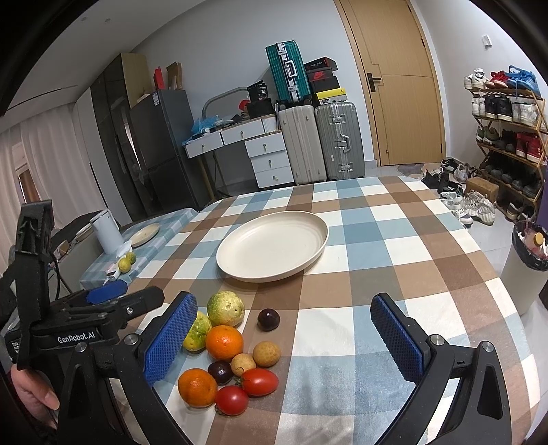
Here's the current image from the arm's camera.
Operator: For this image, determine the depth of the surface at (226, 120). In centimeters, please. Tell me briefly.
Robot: Relative to the camera, the surface at (226, 120) sits at a depth of 198.5 cm.
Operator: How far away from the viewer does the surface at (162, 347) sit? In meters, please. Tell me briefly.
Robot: The surface at (162, 347) is at a depth of 0.069 m.
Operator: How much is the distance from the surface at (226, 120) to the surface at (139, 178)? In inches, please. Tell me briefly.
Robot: The distance separating the surface at (226, 120) and the surface at (139, 178) is roughly 52.3 in.
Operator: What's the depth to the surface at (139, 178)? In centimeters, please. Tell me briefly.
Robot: Relative to the camera, the surface at (139, 178) sits at a depth of 214.0 cm.
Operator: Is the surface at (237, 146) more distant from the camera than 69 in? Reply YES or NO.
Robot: YES
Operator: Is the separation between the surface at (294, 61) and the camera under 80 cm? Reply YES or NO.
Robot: NO
